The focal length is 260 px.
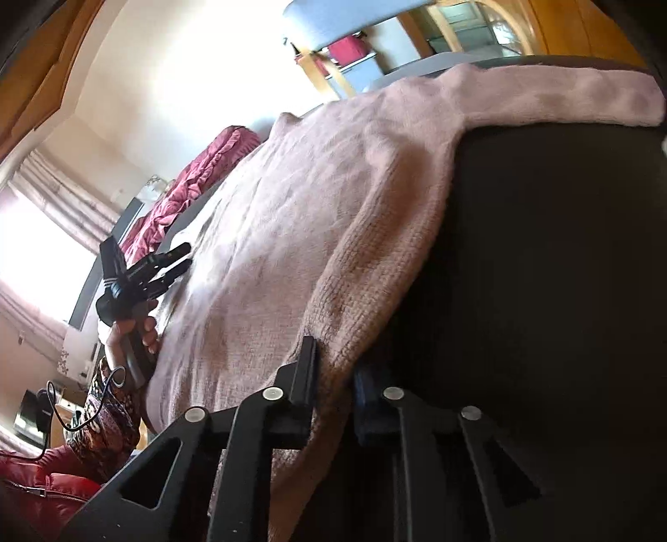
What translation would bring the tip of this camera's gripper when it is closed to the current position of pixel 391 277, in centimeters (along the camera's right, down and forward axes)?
(2.8, -3.7, -1.3)

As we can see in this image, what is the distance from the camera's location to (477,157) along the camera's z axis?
15.8 cm

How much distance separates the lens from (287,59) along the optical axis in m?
1.704

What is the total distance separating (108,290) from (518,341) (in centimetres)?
44.5

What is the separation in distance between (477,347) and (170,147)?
11.804ft

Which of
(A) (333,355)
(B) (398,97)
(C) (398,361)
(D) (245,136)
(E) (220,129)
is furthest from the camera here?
(E) (220,129)

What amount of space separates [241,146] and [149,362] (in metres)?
1.848

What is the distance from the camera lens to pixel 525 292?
0.103 m

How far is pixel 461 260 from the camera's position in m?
0.135

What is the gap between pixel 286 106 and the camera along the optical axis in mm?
2153

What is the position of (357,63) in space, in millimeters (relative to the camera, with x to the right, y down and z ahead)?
(219, -1621, 1432)

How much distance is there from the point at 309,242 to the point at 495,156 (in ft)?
0.530

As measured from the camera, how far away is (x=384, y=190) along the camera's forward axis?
0.141 m

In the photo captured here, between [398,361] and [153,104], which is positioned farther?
[153,104]

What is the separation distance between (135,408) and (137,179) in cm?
373.9

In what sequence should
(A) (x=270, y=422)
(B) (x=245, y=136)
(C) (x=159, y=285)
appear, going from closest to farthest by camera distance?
1. (A) (x=270, y=422)
2. (C) (x=159, y=285)
3. (B) (x=245, y=136)

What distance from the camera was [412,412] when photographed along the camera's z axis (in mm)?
71

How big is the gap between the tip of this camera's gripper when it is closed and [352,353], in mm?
27

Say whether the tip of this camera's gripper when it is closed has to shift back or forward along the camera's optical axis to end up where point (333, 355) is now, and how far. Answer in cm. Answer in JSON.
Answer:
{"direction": "back", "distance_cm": 2.2}

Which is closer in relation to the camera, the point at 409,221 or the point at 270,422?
the point at 270,422

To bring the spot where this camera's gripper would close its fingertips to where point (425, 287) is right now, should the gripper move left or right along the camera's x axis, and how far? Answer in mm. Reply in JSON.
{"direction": "right", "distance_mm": 55}

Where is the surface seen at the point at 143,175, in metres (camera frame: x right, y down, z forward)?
(-2.633, -1.463, 2.746)

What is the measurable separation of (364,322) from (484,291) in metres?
0.070

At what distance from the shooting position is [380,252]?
12.6cm

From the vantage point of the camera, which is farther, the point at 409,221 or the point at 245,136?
the point at 245,136

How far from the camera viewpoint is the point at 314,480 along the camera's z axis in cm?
10.2

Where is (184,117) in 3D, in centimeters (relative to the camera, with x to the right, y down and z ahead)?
(-165.4, -184.5, 218.2)
